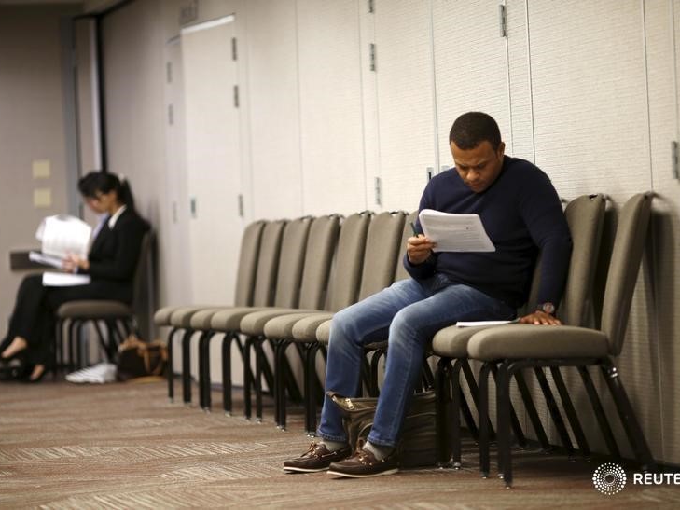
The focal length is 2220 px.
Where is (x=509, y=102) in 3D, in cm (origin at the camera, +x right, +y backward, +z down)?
(71, -925, -64)

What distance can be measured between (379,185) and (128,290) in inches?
200

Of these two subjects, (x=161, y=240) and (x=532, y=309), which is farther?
(x=161, y=240)

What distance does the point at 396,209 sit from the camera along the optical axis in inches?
423

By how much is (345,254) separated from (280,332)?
70 centimetres

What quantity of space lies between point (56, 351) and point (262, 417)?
515 centimetres

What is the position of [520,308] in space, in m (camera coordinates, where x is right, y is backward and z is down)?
(0.71, -8.77, 0.21)

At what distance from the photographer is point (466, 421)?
370 inches

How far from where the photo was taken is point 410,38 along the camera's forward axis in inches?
414

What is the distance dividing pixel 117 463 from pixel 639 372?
2.16m

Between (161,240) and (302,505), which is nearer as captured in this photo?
(302,505)

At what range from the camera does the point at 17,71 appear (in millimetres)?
17695

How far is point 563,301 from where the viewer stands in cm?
818

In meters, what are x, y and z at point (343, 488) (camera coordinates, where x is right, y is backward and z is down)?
(0.01, -7.45, 0.78)

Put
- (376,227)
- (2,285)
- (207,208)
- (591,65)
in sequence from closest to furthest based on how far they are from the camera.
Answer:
(591,65)
(376,227)
(207,208)
(2,285)

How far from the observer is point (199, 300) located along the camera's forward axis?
1458 cm

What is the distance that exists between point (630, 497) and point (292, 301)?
16.6 feet

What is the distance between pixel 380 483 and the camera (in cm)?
757

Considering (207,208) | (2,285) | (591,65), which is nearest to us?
(591,65)

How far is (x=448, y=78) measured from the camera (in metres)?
10.0

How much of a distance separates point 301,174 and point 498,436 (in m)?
5.26

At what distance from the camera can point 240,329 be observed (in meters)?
11.1

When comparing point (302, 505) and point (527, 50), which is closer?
point (302, 505)
